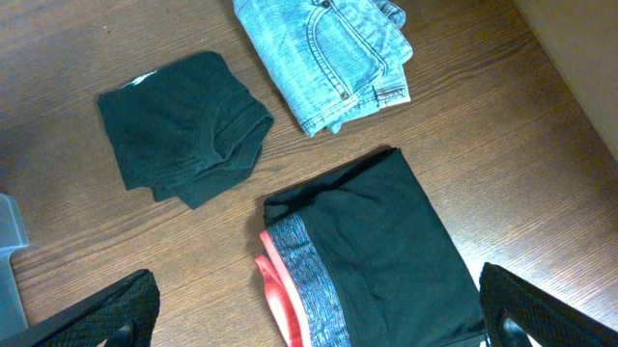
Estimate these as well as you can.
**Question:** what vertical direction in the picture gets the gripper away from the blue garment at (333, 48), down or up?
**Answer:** down

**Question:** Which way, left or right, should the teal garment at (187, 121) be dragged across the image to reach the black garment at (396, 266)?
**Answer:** right

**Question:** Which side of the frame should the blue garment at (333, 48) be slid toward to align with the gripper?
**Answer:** left

